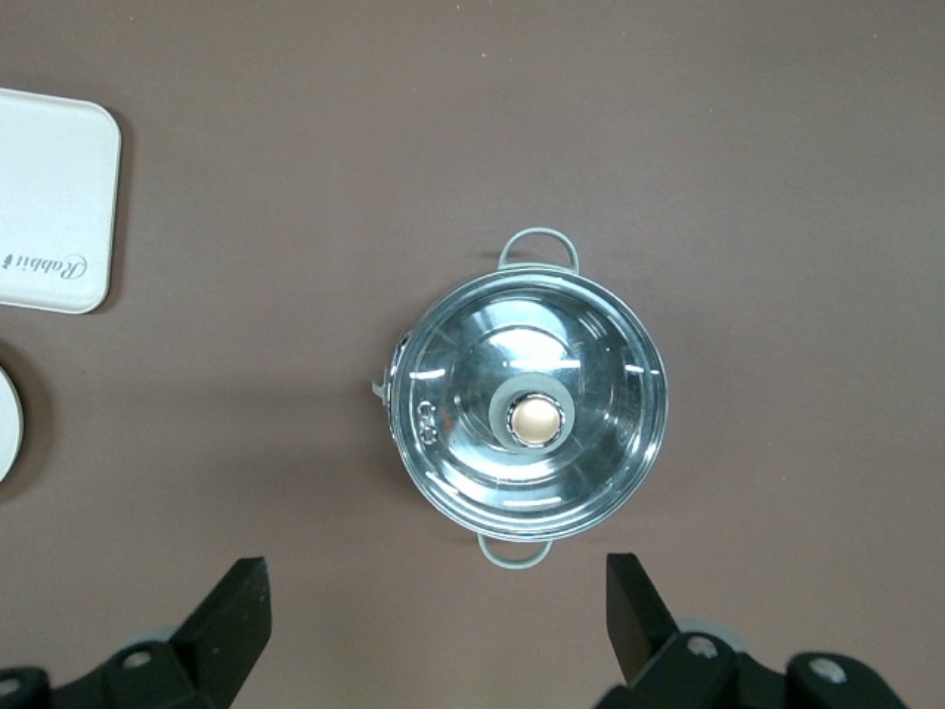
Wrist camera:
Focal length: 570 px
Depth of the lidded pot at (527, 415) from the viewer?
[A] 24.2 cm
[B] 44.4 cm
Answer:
[B] 44.4 cm
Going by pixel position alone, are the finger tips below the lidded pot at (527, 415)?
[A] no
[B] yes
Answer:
[B] yes
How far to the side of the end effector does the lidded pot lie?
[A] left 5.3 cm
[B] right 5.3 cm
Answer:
[B] right 5.3 cm
